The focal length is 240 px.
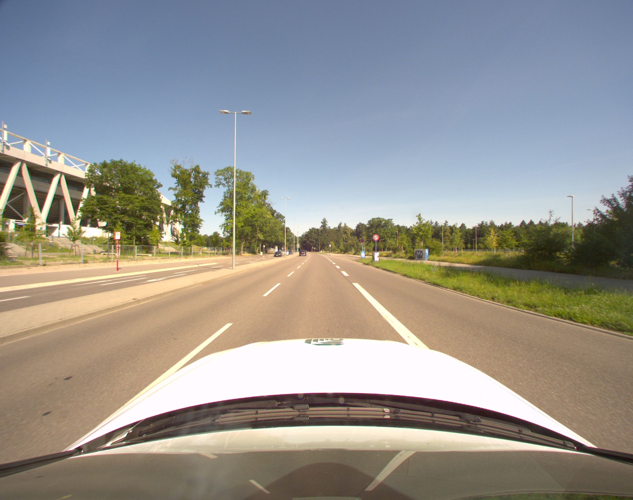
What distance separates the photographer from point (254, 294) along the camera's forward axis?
825 centimetres

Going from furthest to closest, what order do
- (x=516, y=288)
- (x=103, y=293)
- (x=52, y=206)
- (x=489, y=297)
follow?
(x=52, y=206) > (x=103, y=293) > (x=516, y=288) > (x=489, y=297)

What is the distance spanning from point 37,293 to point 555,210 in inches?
1077

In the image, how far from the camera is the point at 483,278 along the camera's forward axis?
10354 mm

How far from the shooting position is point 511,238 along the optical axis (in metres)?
40.6

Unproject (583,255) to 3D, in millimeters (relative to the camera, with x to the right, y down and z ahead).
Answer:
(14666, 389, 13248)

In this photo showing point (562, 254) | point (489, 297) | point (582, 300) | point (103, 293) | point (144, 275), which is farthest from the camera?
point (144, 275)

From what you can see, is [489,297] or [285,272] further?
[285,272]

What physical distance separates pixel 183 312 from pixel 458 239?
5943 centimetres

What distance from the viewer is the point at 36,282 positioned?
39.8ft

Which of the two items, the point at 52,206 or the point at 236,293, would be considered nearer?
the point at 236,293

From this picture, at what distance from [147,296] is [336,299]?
6.04m

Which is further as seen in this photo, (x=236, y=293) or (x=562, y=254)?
(x=562, y=254)

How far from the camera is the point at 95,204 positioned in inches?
1612

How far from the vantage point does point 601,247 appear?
11309mm

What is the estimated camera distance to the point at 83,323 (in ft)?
17.0

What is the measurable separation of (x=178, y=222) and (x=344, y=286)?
164 ft

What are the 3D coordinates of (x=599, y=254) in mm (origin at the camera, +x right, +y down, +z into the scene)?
(13963, 284, 11855)

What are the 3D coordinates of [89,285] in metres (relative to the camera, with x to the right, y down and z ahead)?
(-11.97, 1.86, 12.24)

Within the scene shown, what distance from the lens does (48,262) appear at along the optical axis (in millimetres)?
24817

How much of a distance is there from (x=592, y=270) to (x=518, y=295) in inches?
368

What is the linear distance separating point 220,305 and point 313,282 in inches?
200

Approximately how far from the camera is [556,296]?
6707mm
